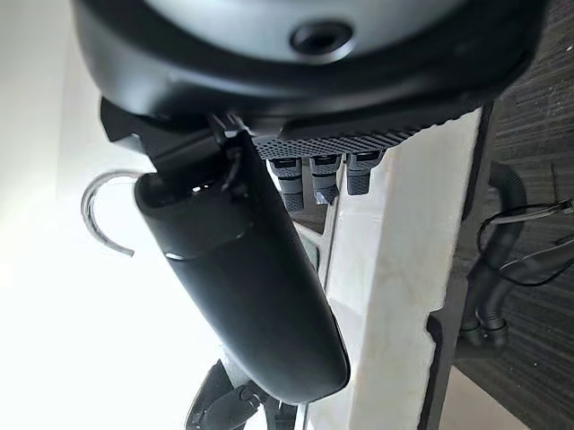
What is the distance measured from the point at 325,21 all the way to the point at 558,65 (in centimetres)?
108.5

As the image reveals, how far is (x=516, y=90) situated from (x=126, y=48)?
116.4 cm

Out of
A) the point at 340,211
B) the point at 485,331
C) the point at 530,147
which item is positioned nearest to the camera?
the point at 340,211

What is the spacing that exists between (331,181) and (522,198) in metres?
0.509

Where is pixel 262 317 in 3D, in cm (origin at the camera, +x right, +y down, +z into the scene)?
(-0.6, 2.3, 6.8)

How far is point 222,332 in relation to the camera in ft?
0.230

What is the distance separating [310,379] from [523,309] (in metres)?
1.005

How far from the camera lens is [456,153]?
209mm

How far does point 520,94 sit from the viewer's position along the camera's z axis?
0.835m

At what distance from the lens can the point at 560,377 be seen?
673 millimetres

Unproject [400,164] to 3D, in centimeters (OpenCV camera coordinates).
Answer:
(8.5, -4.4, 20.2)

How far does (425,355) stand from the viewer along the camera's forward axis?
220mm

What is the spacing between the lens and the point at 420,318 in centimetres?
21.4

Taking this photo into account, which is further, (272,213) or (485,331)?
(485,331)

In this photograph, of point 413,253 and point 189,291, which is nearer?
point 189,291

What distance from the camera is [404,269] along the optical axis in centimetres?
20.8

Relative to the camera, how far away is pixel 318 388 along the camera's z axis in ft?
0.268

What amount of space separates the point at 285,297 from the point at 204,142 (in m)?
0.040

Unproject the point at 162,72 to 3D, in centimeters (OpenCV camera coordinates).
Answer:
(-2.1, -2.5, 4.6)

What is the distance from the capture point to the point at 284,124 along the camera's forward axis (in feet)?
0.201

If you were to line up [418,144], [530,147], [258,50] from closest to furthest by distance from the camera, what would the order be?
[258,50]
[418,144]
[530,147]

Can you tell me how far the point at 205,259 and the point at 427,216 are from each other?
193 mm

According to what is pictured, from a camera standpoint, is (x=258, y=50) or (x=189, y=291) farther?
(x=189, y=291)
